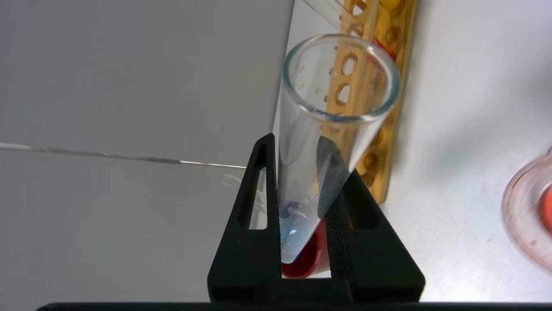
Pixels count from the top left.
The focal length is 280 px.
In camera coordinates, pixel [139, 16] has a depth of 12.9 in.
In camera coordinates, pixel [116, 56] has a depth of 12.5 in.
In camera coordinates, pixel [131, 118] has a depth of 13.3 in.
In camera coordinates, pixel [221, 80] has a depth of 16.1 in.
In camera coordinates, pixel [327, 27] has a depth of 16.0 in.
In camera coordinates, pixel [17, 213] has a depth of 11.1 in.
